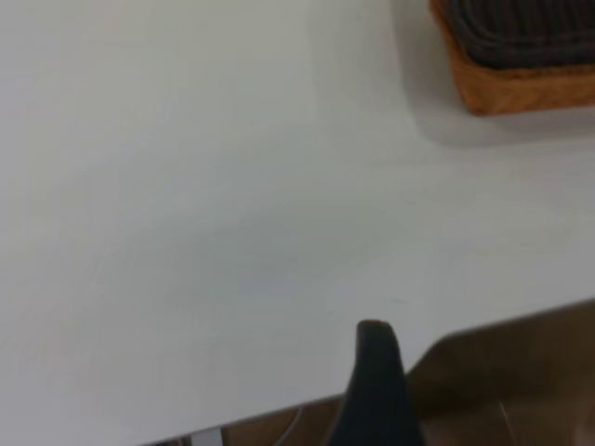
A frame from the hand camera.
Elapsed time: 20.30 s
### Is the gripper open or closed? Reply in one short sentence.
I can't tell for sure, as only one dark, blurry shape is visible at the bottom edge.

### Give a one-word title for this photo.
Tabletop

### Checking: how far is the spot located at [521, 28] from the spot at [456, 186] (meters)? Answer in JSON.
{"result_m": 0.141}

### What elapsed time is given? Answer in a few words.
20.30 s

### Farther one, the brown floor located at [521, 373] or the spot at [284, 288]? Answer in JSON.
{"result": "brown floor located at [521, 373]"}

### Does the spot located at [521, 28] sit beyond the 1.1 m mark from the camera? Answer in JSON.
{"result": false}

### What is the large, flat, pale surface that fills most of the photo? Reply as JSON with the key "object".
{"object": "tabletop"}

